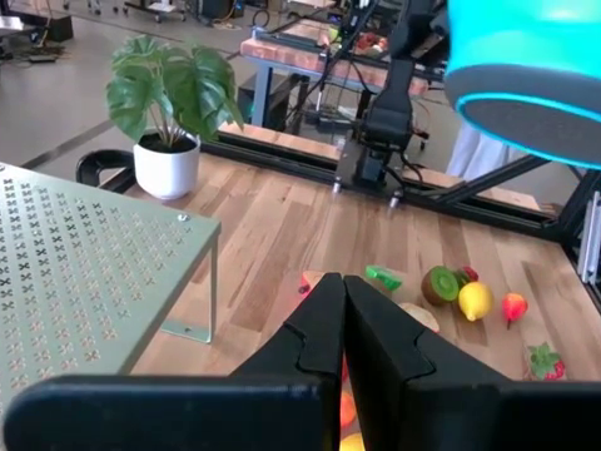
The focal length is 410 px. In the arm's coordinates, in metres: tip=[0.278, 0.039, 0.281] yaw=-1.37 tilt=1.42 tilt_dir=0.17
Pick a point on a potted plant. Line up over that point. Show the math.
Potted plant: at (172, 105)
Going straight down, the gripper lands: below the image
Offset right in the image ≈ -0.163 m
Offset up in the image ≈ 0.412 m
Image right, in the arm's axes = (cos(yaw), sin(yaw)) = (cos(-1.37), sin(-1.37)) = (0.199, -0.980)
Image up, in the arm's axes = (-sin(yaw), cos(yaw)) = (0.980, 0.199)
Move = offset right · image right + offset up · image up = -0.163 · (0.199, -0.980) + 0.412 · (0.980, 0.199) = (0.371, 0.242) m
Goal = tip + move = (0.278, 0.039) + (0.371, 0.242) = (0.649, 0.281) m
Distance to move = √(0.371² + 0.242²) = 0.443 m
Lined up before the move (within 0.02 m)? 0.443 ≥ 0.02, so no
